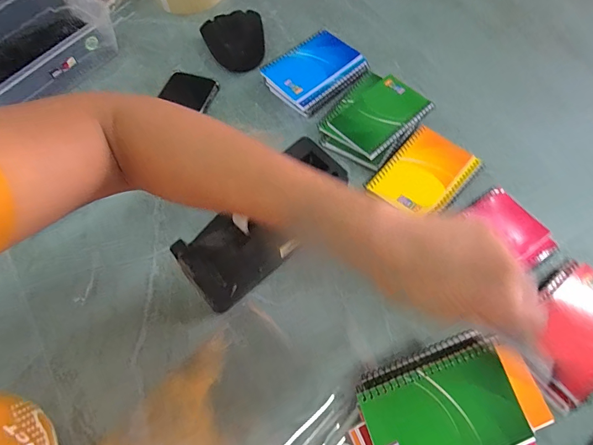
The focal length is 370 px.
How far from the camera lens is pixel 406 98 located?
52.9cm

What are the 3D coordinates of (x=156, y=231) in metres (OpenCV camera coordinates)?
(-0.182, 0.012, 0.479)

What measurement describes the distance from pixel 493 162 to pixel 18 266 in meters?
0.65

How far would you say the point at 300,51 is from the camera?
55.4cm

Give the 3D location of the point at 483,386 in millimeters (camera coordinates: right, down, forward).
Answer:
(159, 139, 312)

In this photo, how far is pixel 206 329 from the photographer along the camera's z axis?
1.387ft

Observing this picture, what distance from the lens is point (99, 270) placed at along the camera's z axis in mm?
466

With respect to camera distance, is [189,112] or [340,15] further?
[340,15]

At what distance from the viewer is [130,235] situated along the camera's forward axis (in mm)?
480

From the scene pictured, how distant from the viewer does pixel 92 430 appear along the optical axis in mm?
389

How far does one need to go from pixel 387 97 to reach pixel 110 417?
52.5cm

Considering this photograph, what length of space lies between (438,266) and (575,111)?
51.2 cm

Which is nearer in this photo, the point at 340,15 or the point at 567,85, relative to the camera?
the point at 567,85

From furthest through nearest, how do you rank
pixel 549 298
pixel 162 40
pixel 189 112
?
pixel 162 40, pixel 549 298, pixel 189 112

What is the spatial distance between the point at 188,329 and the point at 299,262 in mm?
150

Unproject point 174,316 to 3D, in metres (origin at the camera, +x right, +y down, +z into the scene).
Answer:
(-0.143, 0.109, 0.432)

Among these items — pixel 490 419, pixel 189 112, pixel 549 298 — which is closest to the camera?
pixel 189 112

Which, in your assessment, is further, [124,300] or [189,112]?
[124,300]

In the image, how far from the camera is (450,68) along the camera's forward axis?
1.969 ft

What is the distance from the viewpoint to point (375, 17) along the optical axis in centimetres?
64.5

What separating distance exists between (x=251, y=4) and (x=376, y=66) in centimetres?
25.4

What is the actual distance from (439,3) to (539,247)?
0.48 metres

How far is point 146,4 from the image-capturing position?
2.210 ft
